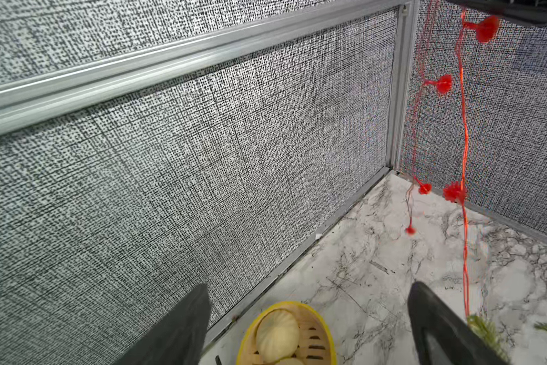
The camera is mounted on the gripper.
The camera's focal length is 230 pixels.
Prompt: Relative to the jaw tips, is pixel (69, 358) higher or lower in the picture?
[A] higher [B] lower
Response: [B]

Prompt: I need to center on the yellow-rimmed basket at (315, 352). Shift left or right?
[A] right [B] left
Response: [A]

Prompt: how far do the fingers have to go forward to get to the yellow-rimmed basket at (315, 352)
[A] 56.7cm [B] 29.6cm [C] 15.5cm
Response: [C]

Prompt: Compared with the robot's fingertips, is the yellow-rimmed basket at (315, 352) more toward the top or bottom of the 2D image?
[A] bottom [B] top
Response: [A]

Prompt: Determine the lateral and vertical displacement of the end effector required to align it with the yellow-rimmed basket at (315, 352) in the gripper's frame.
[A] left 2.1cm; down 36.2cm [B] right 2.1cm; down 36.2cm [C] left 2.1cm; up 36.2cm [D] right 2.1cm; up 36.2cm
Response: [B]

